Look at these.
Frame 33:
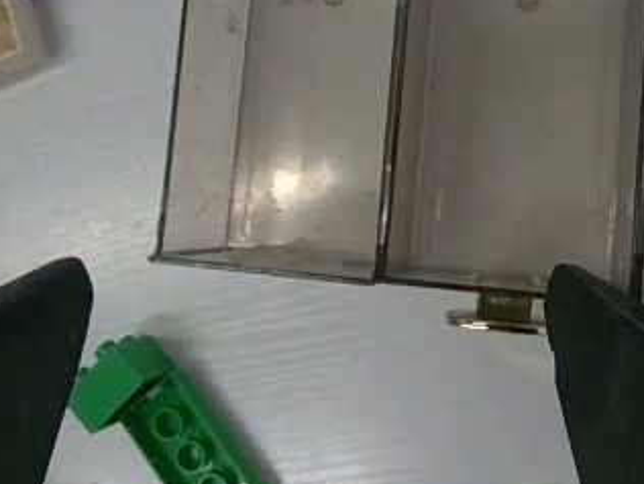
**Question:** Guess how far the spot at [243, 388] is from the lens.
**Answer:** Roughly 0.337 m from the viewpoint.

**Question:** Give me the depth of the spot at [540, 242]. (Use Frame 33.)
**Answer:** That's 0.307 m.

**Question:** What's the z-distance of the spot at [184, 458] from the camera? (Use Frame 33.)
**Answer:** 0.335 m or so.

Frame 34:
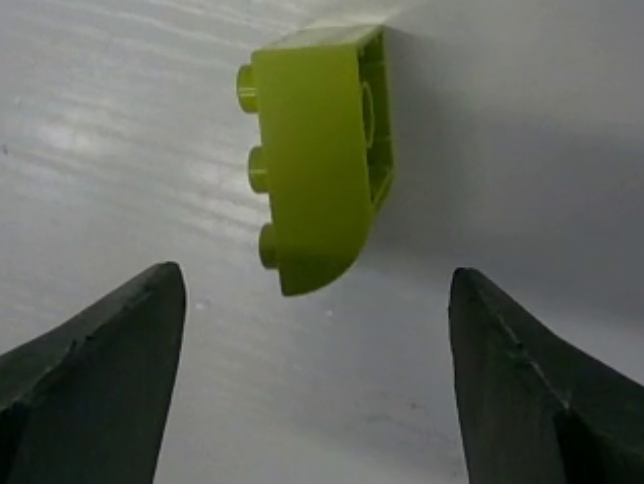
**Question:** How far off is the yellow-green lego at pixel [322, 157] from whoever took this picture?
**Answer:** Maybe 0.140 m.

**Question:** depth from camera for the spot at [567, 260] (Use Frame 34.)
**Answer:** Somewhere near 0.169 m.

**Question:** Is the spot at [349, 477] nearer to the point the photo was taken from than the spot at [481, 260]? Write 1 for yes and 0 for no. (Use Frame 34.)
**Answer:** 0

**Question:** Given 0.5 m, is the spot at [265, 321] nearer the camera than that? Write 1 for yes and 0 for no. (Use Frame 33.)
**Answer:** 1

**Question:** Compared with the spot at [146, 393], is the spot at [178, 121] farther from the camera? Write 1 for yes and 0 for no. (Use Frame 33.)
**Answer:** 0

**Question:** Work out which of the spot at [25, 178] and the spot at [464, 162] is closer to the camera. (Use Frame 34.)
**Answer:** The nearer one is the spot at [464, 162].

